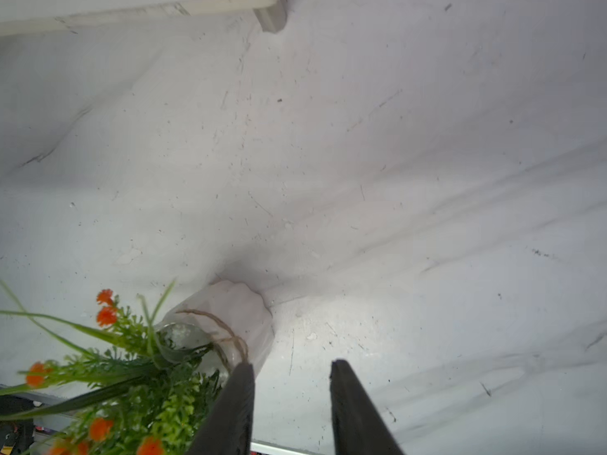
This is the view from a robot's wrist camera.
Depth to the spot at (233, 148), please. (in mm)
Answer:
approx. 267 mm
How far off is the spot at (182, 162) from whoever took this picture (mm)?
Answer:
approx. 276 mm
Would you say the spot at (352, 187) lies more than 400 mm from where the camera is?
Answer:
no
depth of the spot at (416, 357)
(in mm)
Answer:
approx. 257 mm
